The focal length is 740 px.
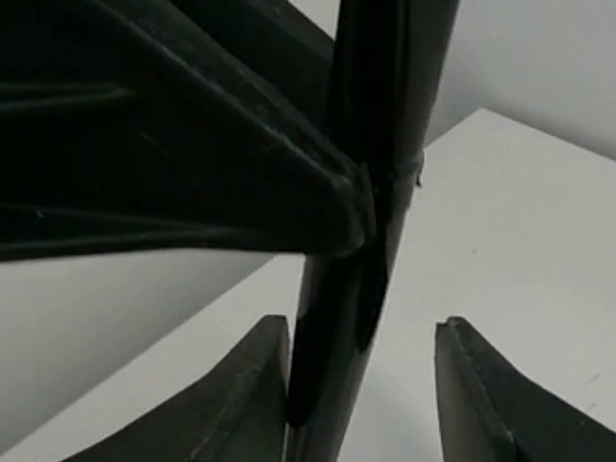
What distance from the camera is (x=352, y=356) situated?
0.401 ft

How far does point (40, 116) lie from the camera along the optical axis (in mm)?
111

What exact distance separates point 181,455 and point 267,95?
1.88 inches

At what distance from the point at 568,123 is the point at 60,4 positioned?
63.2 centimetres

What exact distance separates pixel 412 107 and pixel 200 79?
1.13 inches

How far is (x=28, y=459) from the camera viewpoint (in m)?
0.659

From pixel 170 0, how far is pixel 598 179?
0.562m

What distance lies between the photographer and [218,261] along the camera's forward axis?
0.823 m

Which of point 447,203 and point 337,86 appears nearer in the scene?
point 337,86

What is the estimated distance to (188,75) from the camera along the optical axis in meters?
0.100

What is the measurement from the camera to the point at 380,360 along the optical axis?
560 millimetres

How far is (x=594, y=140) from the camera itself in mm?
640

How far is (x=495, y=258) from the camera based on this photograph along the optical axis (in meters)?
0.588

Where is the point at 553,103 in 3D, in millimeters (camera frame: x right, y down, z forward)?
(230, -119, 665)

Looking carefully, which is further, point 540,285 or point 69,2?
point 540,285

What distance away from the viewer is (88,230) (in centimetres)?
11.8

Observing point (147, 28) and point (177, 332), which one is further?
point (177, 332)

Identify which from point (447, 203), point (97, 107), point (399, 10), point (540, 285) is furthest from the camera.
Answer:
point (447, 203)

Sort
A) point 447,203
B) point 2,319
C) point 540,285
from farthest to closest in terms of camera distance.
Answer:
point 2,319 → point 447,203 → point 540,285

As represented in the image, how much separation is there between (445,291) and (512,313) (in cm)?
6.5

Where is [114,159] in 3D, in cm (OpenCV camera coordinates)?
(-2.8, -1.1, 11.1)

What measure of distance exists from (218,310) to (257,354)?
23.05 inches

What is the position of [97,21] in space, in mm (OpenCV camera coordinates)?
(-27, -27, 98)
